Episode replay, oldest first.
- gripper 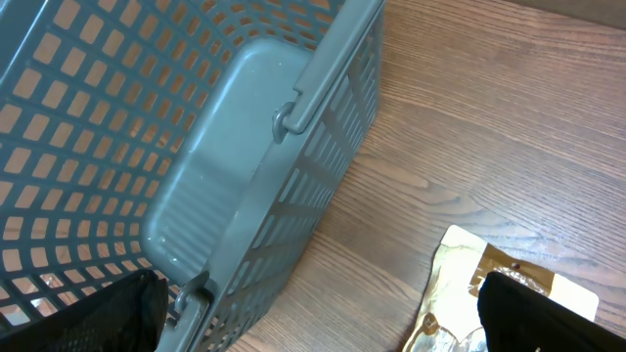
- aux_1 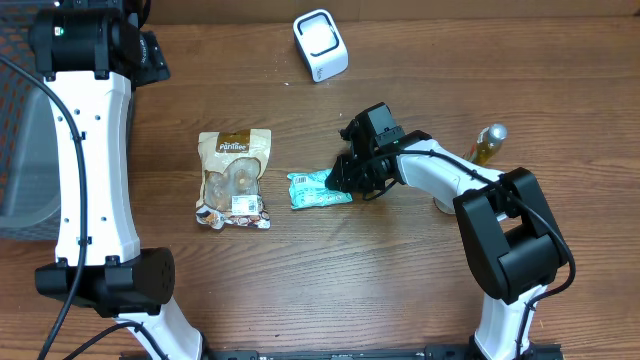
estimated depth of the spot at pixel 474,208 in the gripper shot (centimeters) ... 37.1
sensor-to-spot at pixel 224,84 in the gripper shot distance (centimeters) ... 46.8
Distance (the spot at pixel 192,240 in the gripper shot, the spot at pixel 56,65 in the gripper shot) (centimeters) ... 26.2
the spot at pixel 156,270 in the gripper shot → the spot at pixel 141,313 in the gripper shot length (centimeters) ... 40.4
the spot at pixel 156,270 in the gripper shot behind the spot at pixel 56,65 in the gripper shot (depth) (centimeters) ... 16.2
